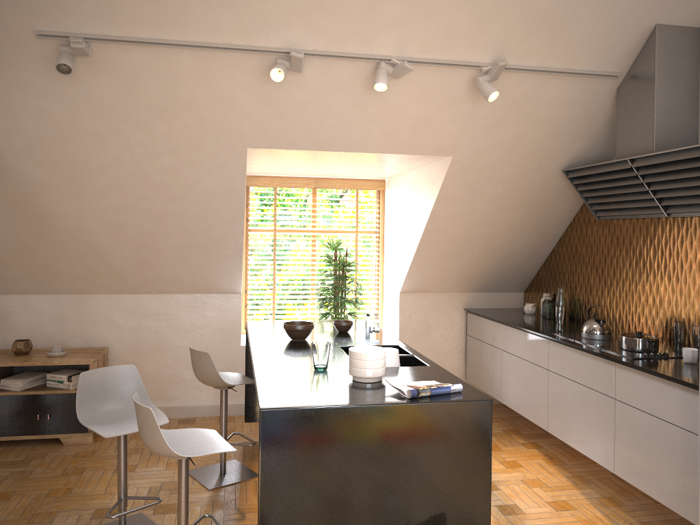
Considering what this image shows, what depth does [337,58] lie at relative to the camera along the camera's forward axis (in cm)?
356

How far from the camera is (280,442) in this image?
244cm

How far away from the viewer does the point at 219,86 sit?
12.0 feet

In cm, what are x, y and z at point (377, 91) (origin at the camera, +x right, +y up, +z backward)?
(17, 91, -382)

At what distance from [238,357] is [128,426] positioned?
90.1 inches

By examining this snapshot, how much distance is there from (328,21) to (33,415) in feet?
11.7

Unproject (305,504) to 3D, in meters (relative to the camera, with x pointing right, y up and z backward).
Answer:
(-0.18, -1.09, -2.46)

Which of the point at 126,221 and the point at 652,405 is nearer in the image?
the point at 652,405

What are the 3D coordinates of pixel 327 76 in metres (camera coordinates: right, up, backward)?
(-0.14, 0.98, -3.69)

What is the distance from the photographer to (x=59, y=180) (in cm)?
410

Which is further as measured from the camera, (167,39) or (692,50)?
(692,50)

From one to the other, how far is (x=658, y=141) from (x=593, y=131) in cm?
68

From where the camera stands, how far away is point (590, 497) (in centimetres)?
379

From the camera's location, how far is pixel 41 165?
3.98 metres

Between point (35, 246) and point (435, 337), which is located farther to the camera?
point (435, 337)

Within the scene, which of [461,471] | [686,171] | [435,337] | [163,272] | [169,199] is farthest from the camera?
[435,337]

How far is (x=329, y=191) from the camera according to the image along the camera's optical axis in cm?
622

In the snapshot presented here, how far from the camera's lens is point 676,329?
3697 millimetres

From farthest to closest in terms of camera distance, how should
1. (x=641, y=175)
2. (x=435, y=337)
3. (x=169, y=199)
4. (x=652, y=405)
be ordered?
(x=435, y=337) > (x=169, y=199) > (x=641, y=175) > (x=652, y=405)

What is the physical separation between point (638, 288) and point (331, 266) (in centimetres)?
291

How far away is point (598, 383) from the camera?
3.69 meters

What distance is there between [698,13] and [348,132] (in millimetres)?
2234

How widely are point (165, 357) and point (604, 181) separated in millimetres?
3822
